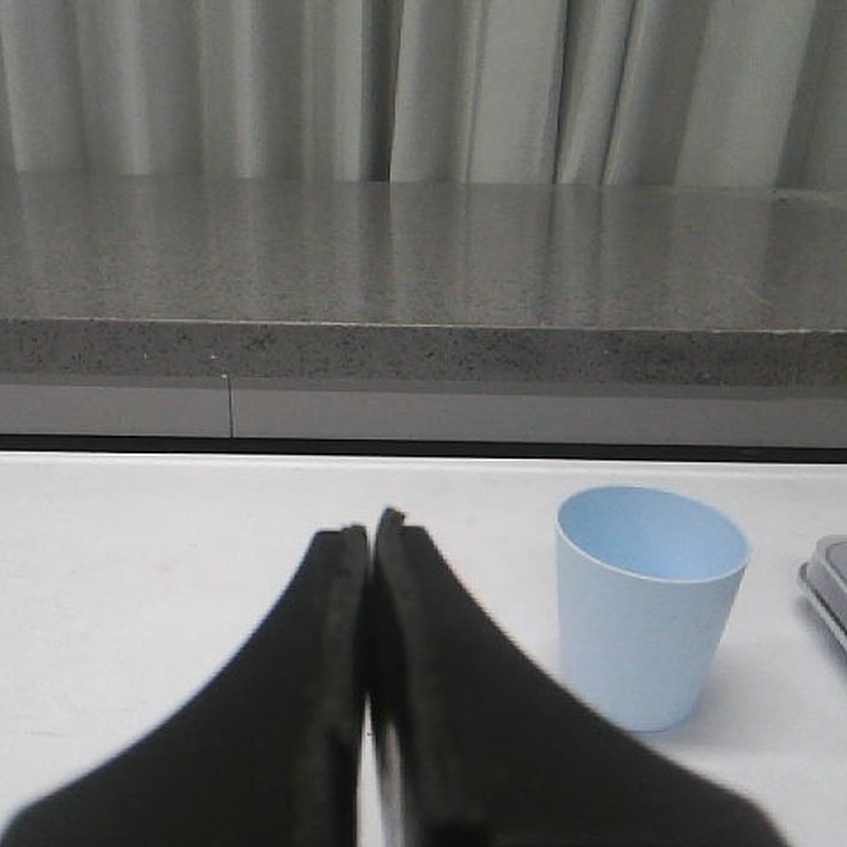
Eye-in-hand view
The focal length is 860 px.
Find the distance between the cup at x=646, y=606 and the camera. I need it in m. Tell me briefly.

That's 0.334 meters.

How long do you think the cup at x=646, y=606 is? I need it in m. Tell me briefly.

Somewhere around 0.103 meters.

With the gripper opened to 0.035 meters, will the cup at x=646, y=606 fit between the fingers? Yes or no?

No

